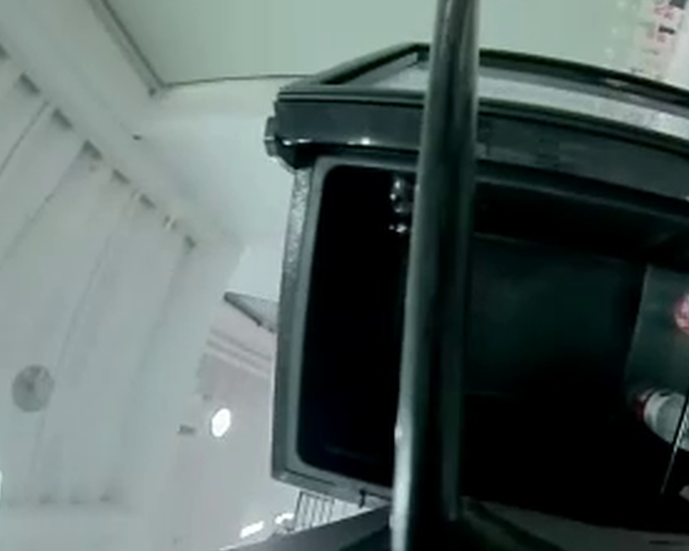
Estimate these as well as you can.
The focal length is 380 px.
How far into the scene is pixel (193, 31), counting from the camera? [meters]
1.646m
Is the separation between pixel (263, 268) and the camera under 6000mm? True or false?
true
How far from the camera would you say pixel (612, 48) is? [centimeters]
101.1cm
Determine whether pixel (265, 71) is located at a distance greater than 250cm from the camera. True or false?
false
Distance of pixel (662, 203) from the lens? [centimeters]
25.8cm
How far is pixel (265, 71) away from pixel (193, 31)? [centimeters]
39.0cm
